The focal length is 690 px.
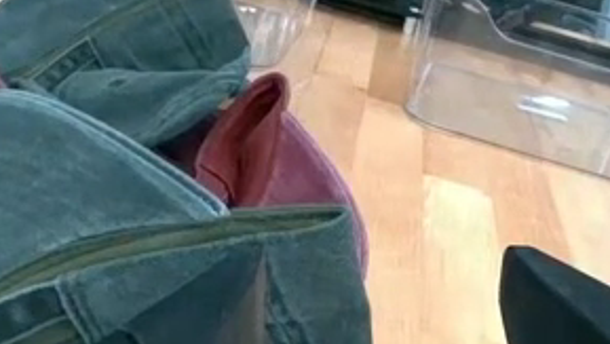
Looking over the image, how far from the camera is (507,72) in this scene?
1.598 feet

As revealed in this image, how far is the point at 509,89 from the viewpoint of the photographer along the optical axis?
494 mm

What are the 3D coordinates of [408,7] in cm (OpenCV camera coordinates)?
(10.8, -17.2, 71.3)

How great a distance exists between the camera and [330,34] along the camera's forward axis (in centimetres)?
65.3

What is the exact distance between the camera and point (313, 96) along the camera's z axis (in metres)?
0.522

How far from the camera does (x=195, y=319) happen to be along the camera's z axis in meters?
0.080

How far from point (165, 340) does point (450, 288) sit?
0.300 metres

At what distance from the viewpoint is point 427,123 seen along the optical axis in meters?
0.525

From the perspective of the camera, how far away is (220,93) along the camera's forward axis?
366 mm

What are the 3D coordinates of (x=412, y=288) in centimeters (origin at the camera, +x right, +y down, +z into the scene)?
(5.5, 5.9, 34.9)

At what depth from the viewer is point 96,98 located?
1.193 feet

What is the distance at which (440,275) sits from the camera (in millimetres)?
363

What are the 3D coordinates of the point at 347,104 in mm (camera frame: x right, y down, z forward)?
(32, -52, 525)

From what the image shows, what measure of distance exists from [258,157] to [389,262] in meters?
0.090
